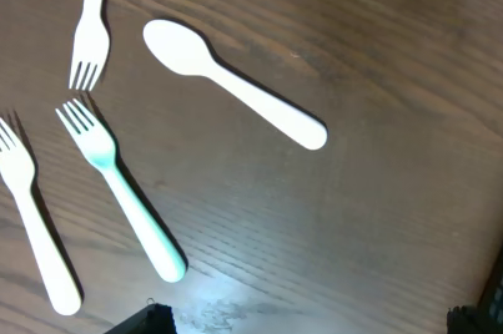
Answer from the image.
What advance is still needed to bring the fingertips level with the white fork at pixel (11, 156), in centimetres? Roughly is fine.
About 22 centimetres.
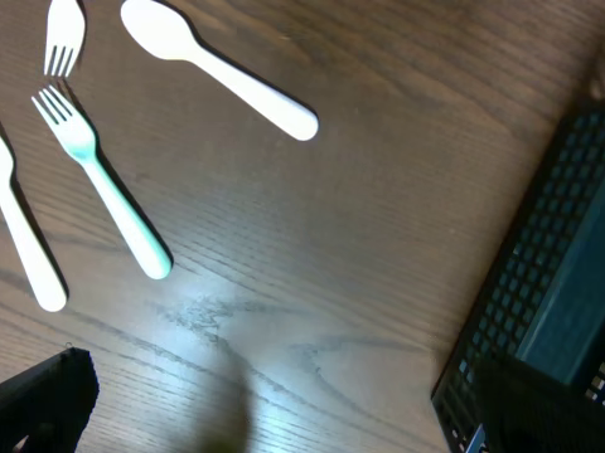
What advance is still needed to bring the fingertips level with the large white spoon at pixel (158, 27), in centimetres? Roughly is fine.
About 25 centimetres.
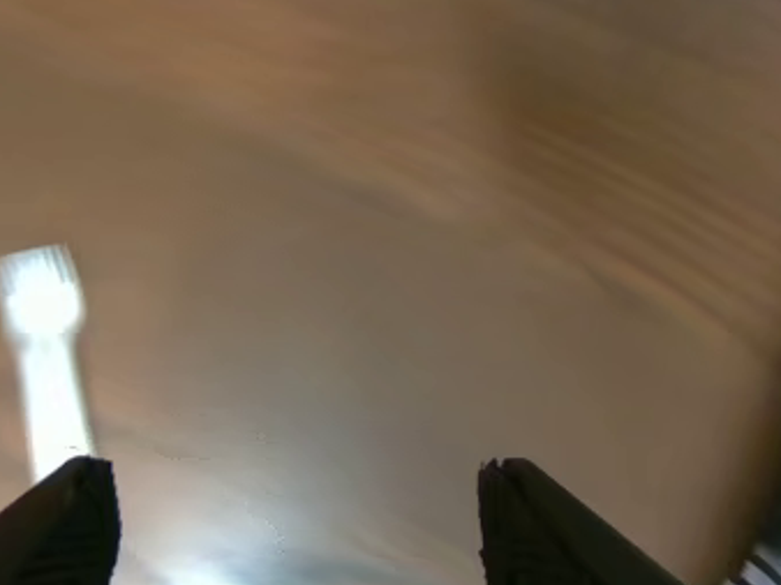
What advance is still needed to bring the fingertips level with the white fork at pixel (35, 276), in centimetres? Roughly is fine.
About 32 centimetres.
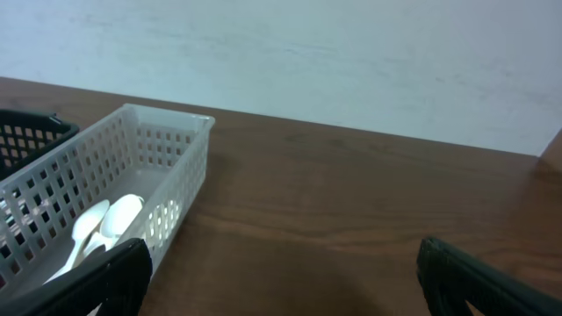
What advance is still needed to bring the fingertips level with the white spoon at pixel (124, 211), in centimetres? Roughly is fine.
About 17 centimetres.
